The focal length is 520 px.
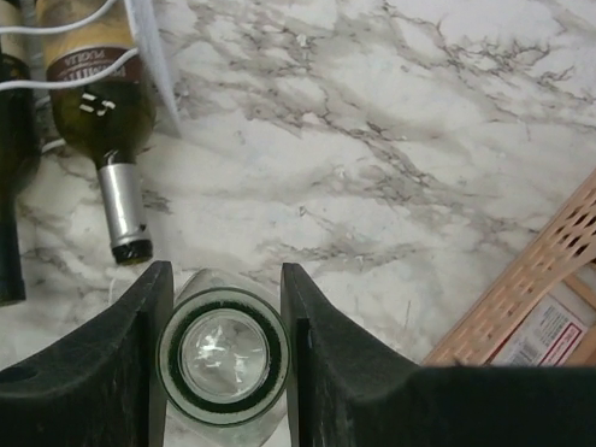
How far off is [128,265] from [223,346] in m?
0.303

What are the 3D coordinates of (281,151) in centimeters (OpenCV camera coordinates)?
(-1.5, -5.9, 42.3)

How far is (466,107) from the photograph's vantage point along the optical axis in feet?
1.453

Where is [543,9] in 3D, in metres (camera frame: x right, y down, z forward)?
(0.214, -0.188, 0.469)

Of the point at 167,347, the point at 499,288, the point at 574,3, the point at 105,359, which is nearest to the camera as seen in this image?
the point at 105,359

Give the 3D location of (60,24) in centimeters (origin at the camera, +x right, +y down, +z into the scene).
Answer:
(-16.7, -14.0, 34.8)

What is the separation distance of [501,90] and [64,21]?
1.145 feet

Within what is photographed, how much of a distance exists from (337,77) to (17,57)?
0.252 m

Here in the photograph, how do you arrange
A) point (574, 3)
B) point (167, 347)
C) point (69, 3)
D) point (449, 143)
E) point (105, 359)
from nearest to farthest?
point (105, 359) → point (167, 347) → point (69, 3) → point (449, 143) → point (574, 3)

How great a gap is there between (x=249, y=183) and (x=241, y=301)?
0.305 m

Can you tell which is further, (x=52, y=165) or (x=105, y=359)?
(x=52, y=165)

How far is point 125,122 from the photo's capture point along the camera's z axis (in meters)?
0.356

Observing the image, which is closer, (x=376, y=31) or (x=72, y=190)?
(x=72, y=190)

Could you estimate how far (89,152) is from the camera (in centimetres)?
36.0

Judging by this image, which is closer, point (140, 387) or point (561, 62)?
point (140, 387)

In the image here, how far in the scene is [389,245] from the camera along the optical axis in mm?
413

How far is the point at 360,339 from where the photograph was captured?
92mm

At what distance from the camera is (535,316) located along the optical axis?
390mm

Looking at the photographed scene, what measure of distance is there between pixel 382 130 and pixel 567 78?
0.166m

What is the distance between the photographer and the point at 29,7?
0.410m

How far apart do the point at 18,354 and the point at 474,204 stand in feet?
1.210

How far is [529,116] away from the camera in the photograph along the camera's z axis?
445mm

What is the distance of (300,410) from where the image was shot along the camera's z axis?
0.106m
